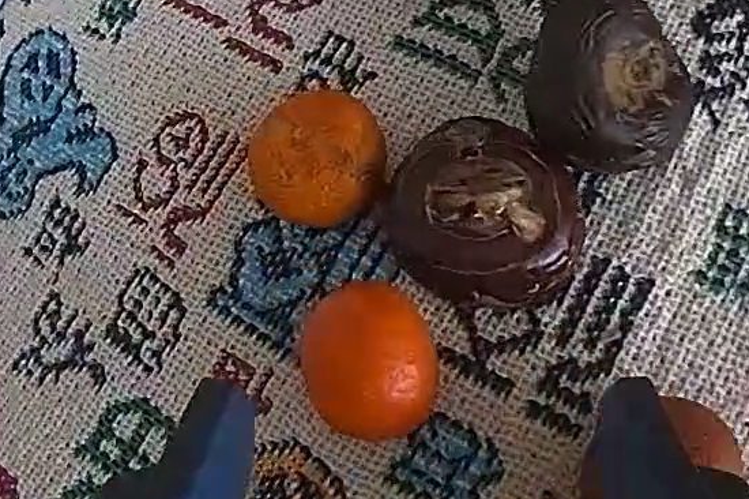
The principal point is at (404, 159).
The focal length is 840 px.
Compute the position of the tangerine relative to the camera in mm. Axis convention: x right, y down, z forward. (-10, 35, 162)
